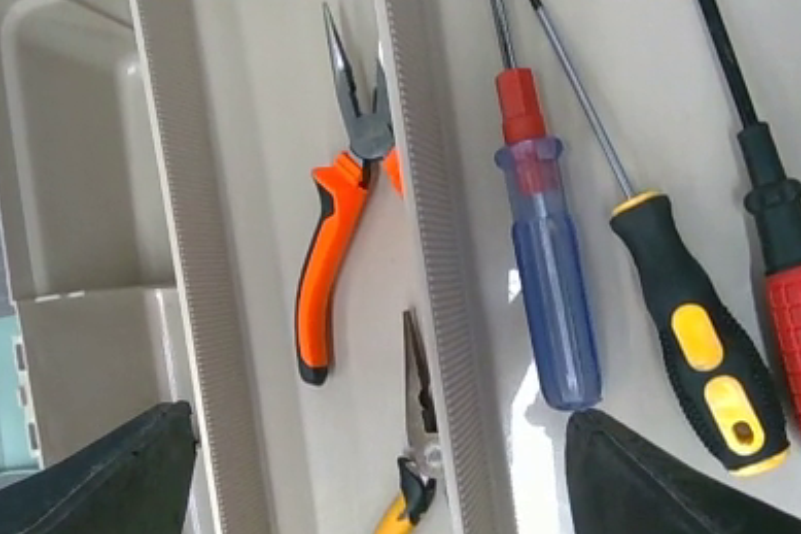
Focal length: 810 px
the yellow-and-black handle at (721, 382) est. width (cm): 2.1
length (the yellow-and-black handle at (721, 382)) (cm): 8.4
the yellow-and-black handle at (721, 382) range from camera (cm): 22.2
